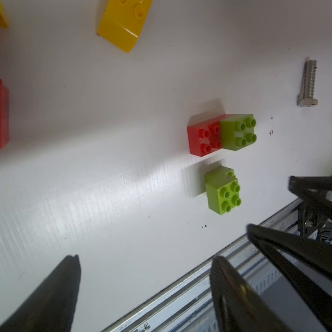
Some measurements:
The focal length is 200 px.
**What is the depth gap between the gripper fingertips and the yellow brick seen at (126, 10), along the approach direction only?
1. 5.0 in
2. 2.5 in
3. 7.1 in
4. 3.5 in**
1. 5.0 in

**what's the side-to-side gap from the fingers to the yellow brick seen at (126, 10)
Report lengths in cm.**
1.5 cm to the left.

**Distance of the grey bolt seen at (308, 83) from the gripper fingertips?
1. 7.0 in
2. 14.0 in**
2. 14.0 in

